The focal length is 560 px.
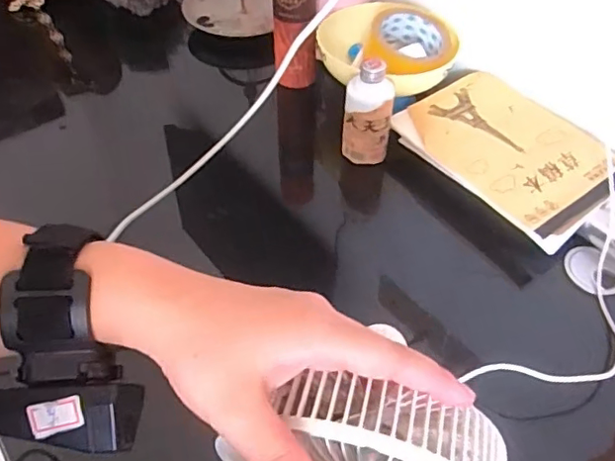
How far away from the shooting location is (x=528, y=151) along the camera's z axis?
59.5 cm

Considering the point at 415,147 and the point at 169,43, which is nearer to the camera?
the point at 415,147

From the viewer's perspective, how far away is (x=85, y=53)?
0.985 meters

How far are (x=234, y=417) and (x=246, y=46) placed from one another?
0.680 m

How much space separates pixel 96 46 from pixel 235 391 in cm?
90.3

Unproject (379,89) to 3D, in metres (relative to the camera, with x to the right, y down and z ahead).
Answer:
(0.076, -0.149, 0.580)

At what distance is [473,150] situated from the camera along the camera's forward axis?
0.600 metres

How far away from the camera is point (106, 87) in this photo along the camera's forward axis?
1.045 meters

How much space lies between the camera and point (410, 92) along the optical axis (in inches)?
25.69

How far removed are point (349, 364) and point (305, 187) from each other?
0.668 meters

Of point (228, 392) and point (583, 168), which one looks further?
point (583, 168)

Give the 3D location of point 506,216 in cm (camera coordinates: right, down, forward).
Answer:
(19.7, -1.4, 54.9)

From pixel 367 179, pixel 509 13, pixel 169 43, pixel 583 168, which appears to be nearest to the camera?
pixel 583 168

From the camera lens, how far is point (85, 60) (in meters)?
0.999

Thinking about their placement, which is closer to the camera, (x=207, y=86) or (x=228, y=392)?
(x=228, y=392)

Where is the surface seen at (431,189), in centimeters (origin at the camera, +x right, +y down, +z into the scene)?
(15.3, -5.1, 68.2)

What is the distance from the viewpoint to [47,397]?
25.3 cm

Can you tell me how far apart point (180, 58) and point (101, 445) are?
2.787 feet

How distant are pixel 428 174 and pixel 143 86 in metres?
0.614

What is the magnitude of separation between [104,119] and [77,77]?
9.3cm

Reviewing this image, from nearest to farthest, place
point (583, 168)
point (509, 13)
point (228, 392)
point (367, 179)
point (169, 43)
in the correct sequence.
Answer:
point (228, 392) → point (583, 168) → point (367, 179) → point (509, 13) → point (169, 43)

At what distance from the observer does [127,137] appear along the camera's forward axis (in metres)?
1.113

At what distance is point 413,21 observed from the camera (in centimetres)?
68.0
